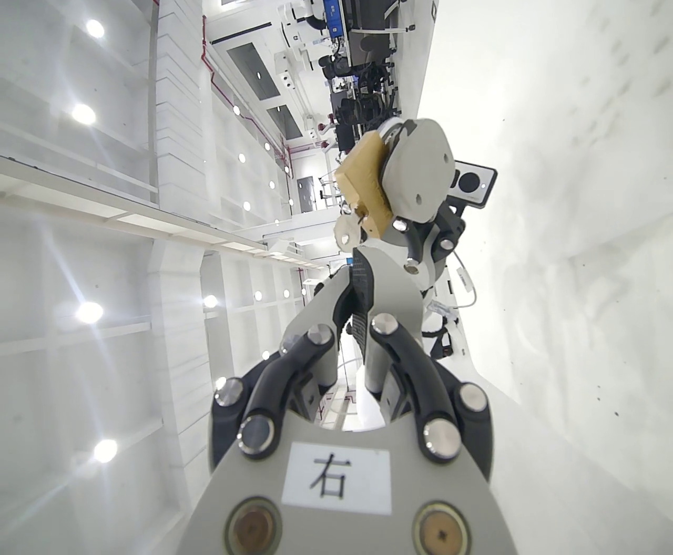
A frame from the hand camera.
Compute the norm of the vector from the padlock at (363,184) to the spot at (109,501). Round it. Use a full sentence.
The distance of the padlock at (363,184) from the spot at (109,501) is about 440 cm.
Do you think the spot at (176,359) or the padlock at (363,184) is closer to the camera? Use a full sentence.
The spot at (176,359) and the padlock at (363,184) differ in depth, and the closer of them is the padlock at (363,184).
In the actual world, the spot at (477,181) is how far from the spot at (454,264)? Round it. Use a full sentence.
Measured in 3D, the distance from the spot at (477,181) to the spot at (454,264) is 35 cm.
